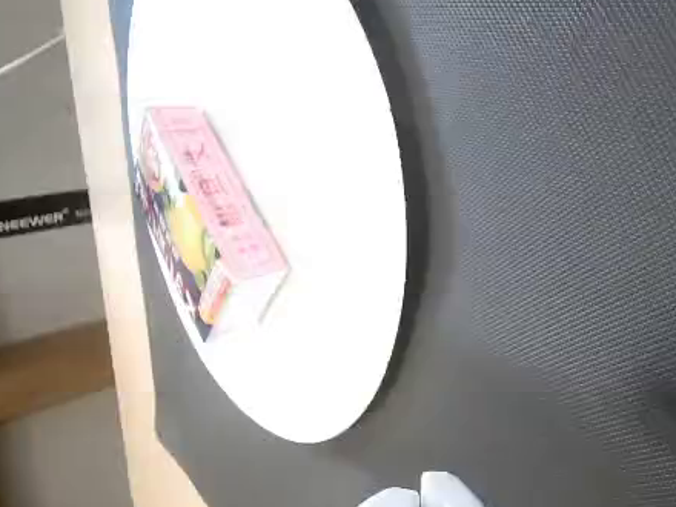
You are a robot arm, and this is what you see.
Prompt: What is the direct line distance between the mat at pixel <613, 185> and the spot at <619, 33> in millimetres? A rough figure will do.
Response: About 25 mm.

Prompt: distance camera the mat at pixel <613, 185>
Answer in millimetres. A rough figure will do.
Response: About 129 mm.

Prompt: Less than 200 mm between the lens and the spot at <646, 14>? (yes/no)
Response: Yes.

Prompt: The spot at <487, 392> — depth in millimetres? A rough figure will do.
Response: About 168 mm.

Prompt: Tell me the distance from the viewpoint to the spot at <466, 225>. Answer in millimetres. A rough figure will do.
Response: About 160 mm.

Prompt: For this photo, is the spot at <326, 391> or the spot at <619, 33> closer to the camera?
Response: The spot at <619, 33>.

